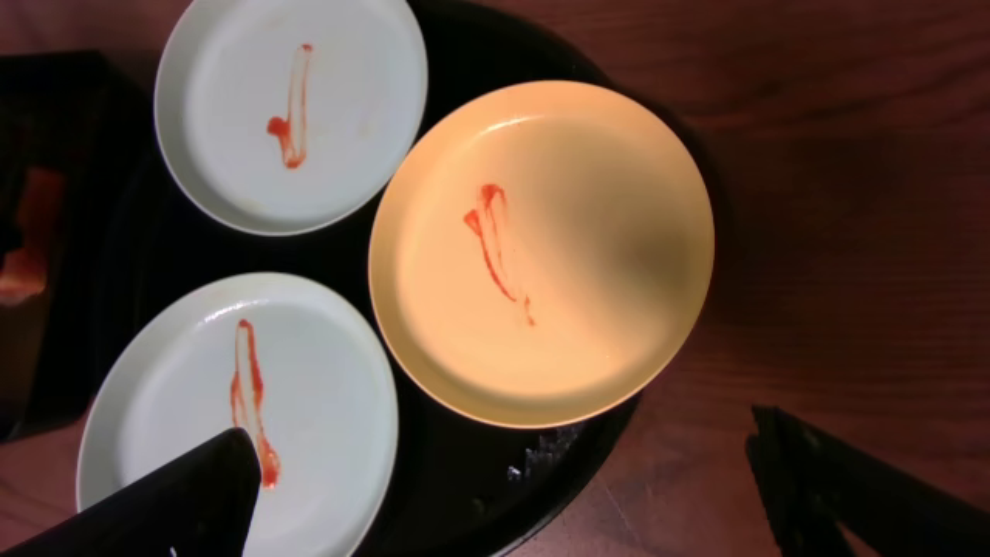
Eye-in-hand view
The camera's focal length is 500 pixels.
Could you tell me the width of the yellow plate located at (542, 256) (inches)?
7.1

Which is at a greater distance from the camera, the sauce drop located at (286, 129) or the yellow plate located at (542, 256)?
sauce drop

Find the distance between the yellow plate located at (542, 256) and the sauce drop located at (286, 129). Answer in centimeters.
18.8

